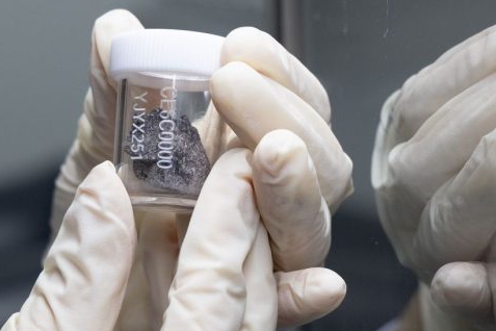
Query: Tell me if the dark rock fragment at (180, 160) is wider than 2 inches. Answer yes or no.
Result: no
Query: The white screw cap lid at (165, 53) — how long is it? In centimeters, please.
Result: My estimate is 3.8 centimeters.
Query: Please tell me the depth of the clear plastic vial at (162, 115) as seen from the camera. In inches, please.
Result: The clear plastic vial at (162, 115) sits about 17.1 inches away.
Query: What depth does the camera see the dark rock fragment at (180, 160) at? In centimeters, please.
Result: 43.5 centimeters from the camera.
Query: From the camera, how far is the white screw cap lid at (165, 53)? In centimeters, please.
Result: It's roughly 42.4 centimeters from the lens.
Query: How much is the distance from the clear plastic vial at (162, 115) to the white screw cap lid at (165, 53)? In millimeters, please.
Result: Just about 23 millimeters.
